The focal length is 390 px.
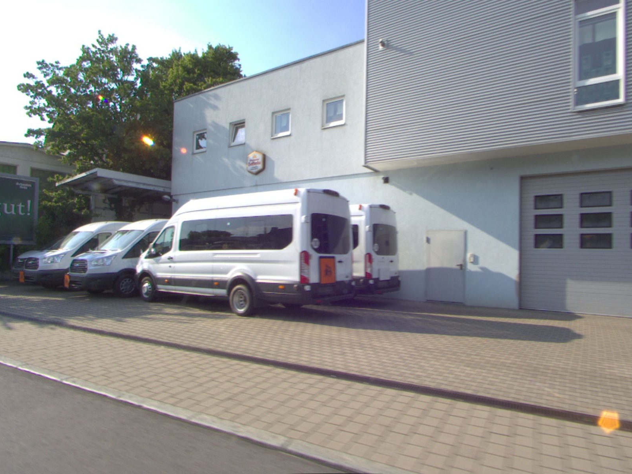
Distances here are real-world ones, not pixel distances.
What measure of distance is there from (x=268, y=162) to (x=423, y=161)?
6.70 metres

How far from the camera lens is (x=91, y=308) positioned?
9.73 metres

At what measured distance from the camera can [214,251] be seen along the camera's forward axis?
9333mm

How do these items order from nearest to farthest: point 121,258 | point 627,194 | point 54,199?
point 627,194 → point 121,258 → point 54,199

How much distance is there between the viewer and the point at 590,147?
9.19 meters

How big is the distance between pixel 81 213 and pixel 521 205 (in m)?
17.9

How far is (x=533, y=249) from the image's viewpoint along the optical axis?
33.4 ft

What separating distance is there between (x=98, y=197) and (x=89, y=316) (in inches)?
522

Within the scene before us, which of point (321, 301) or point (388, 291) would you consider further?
point (388, 291)

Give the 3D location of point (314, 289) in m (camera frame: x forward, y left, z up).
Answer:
(7.91, 0.03, -1.03)

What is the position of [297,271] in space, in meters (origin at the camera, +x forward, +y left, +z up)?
(7.89, 0.36, -0.68)

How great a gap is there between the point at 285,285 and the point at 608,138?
25.9 feet

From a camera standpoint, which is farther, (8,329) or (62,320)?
(62,320)

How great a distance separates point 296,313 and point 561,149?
7.58 metres

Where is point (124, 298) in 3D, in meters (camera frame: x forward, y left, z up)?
(11.45, 5.53, -1.72)

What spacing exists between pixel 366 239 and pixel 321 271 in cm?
257

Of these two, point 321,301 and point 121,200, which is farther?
point 121,200

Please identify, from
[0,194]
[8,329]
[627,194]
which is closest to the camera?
[8,329]

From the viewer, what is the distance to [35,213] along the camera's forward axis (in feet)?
57.8

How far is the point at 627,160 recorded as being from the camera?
8902 mm

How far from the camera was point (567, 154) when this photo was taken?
961 centimetres

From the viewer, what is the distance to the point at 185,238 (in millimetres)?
9943

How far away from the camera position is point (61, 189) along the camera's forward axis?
2003 cm
